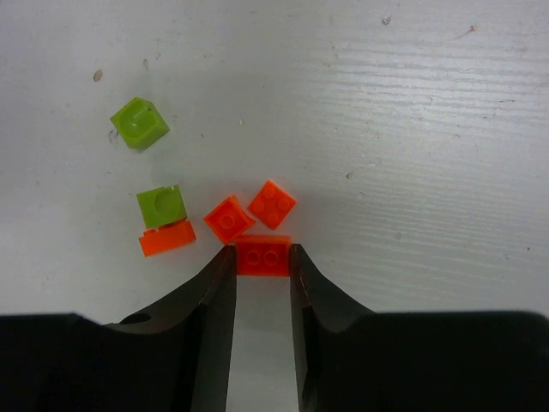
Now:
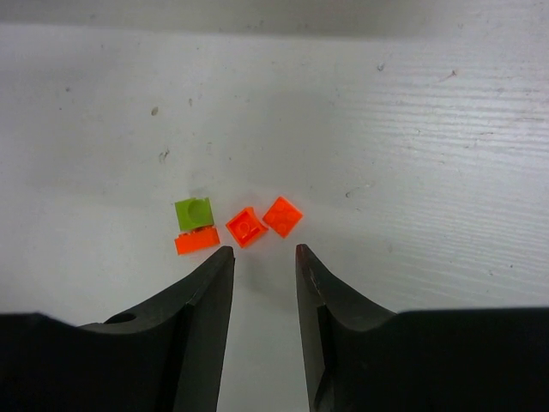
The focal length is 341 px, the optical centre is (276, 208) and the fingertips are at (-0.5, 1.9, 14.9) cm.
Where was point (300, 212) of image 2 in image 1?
[293, 199]
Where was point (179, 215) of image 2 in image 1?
[143, 208]
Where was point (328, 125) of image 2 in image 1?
[323, 93]
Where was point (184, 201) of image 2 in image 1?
[148, 192]
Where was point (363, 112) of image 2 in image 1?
[365, 77]
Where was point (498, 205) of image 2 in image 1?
[518, 183]
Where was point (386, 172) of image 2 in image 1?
[393, 148]
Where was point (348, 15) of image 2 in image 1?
out of view
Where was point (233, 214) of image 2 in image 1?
[212, 205]
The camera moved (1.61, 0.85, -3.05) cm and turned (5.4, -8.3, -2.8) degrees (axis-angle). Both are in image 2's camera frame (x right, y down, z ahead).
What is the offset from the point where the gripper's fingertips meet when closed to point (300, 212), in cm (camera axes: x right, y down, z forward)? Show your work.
In image 1: (293, 199)
Lens distortion: small
Without the rotation = (293, 199) rotated by (-5.4, 8.3, 2.8) degrees = (343, 233)
Shift in x = 343 - 300 = 43 px
Pixels from centre = 343 - 276 = 67 px
Depth = (focal length * move right - pixels from centre * move ahead) / shift = (341 * 1.61 - 67 * (-3.05)) / 43 = (549.01 - (-204.35)) / 43 = 753.36 / 43 = 17.5 cm
Right of the camera = (x - centre x) * depth / focal length = (300 - 276) * 17.5 / 341 = 1.2 cm
Down from the camera = (y - centre y) * depth / focal length = (212 - 208) * 17.5 / 341 = 0.2 cm
Offset = (right, down, depth) - fingertips = (1.2, 0.2, 17.5) - (-0.5, 1.9, 14.9) = (1.7, -1.7, 2.6) cm
Would closing now pinch that exact spot? no
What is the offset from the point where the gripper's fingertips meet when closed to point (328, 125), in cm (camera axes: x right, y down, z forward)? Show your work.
In image 1: (323, 93)
Lens distortion: small
Without the rotation = (323, 93) rotated by (-5.4, 8.3, 2.8) degrees = (378, 128)
Shift in x = 378 - 328 = 50 px
Pixels from centre = 378 - 276 = 102 px
Depth = (focal length * move right - pixels from centre * move ahead) / shift = (341 * 1.61 - 102 * (-3.05)) / 50 = (549.01 - (-311.1)) / 50 = 860.11 / 50 = 17.2 cm
Right of the camera = (x - centre x) * depth / focal length = (328 - 276) * 17.2 / 341 = 2.6 cm
Down from the camera = (y - centre y) * depth / focal length = (125 - 208) * 17.2 / 341 = -4.2 cm
Offset = (right, down, depth) - fingertips = (2.6, -4.2, 17.2) - (-0.5, 1.9, 14.9) = (3.1, -6.1, 2.3) cm
Would closing now pinch that exact spot? no
